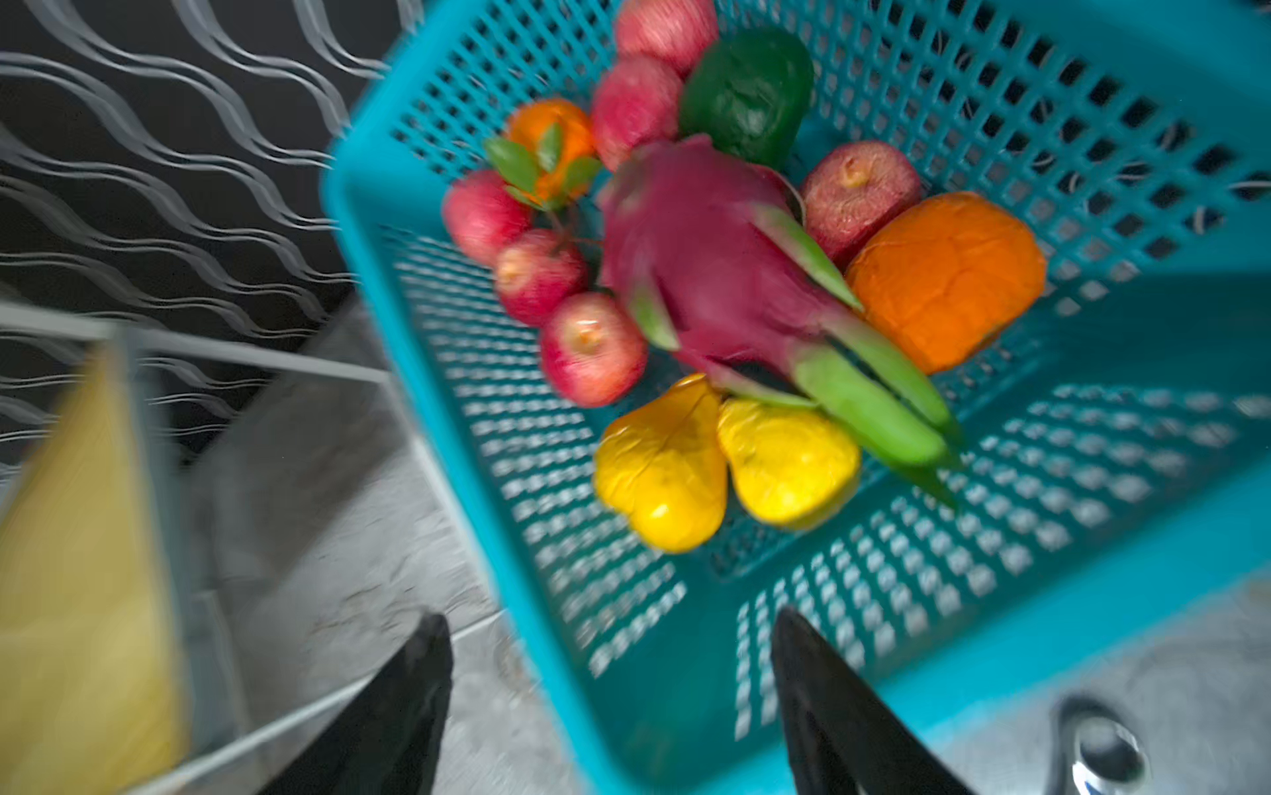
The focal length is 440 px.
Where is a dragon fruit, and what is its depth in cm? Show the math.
Pixel: (709, 269)
Endpoints: (704, 373), (840, 273)
Span in the image = √((840 − 704)² + (373 − 273)²) = 169 px
True span ≈ 6.6 cm
Distance = focal length × true span ÷ span in the image = 440 × 6.6 ÷ 169 = 17.2 cm
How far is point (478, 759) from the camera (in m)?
0.29
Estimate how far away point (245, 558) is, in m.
0.42
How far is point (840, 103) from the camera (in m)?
0.22
